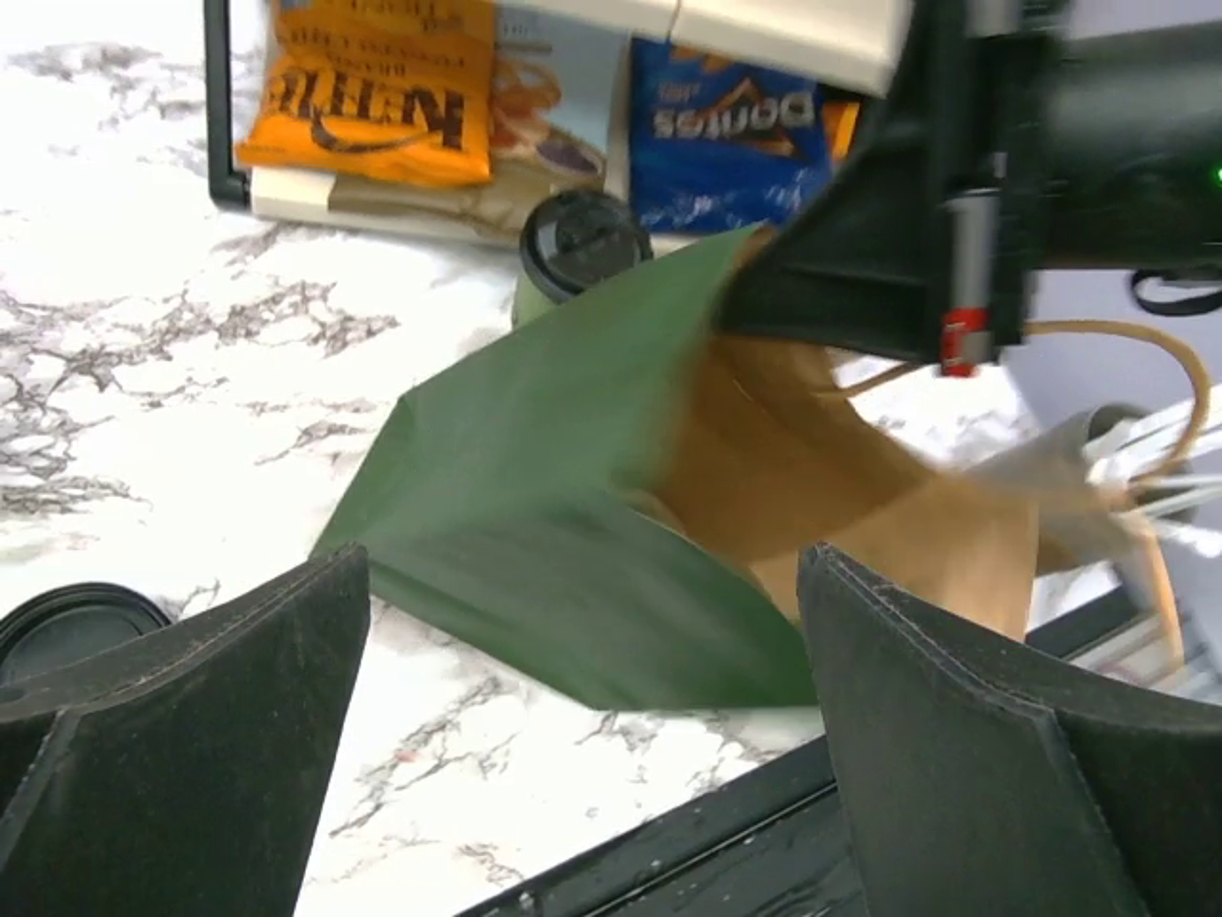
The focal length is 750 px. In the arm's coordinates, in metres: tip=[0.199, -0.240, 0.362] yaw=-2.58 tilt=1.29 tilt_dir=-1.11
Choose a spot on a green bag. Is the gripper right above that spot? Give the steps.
Green bag: at (489, 514)
Spot straight below the gripper: (413, 711)
Offset right in the image: about 0.000 m
Offset up in the image: about 0.051 m
Image right, in the arm's axes = (cos(yaw), sin(yaw)) = (cos(-2.58), sin(-2.58)) = (-0.846, -0.533)
Image up, in the arm's axes = (-sin(yaw), cos(yaw)) = (0.533, -0.846)
Move = offset right * image right + offset up * image up = 0.000 * (-0.846, -0.533) + 0.051 * (0.533, -0.846) = (0.027, -0.043) m
Goal = tip + move = (0.199, -0.240) + (0.027, -0.043) = (0.226, -0.283) m
Distance to move = sqrt(0.027^2 + (-0.043)^2) = 0.051 m
Lined up (within 0.02 m)? 0.051 >= 0.02, so no
